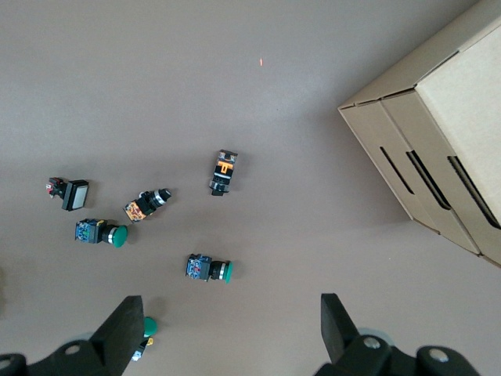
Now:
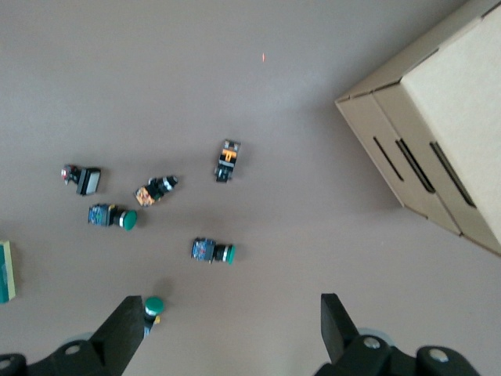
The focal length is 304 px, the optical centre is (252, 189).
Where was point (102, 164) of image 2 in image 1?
[90, 176]
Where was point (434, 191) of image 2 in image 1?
[449, 207]
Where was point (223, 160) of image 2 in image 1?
[219, 172]
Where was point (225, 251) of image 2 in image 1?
[222, 268]
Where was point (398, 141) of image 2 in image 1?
[409, 152]
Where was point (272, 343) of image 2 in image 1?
[273, 365]
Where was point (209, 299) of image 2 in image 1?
[205, 319]
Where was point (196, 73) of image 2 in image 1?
[190, 79]
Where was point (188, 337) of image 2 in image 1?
[183, 359]
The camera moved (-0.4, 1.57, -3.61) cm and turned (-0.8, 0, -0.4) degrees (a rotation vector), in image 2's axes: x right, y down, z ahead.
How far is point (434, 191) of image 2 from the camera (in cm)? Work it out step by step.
Match in image 1: (449, 207)
Lens distortion: small
With the camera's turn undone = (449, 207) rotated by (0.8, 0, 0.4) degrees = (449, 204)
Parallax in x = 449 - 434 = 15 px
Pixels from centre = 449 - 252 = 197 px
Depth = (focal length × move right - pixels from centre × move ahead) / parallax = (304 × (-0.4) - 197 × (-3.61)) / 15 = (-121.6 - (-711.17)) / 15 = 589.57 / 15 = 39.3 cm
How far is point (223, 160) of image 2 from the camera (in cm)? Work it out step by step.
Match in image 1: (219, 172)
Lens distortion: small
With the camera's turn undone = (219, 172) rotated by (0.8, 0, 0.4) degrees = (219, 168)
Parallax in y = 168 - 160 = 8 px, too small to triangulate
Estimated depth ≈ 52.8 cm
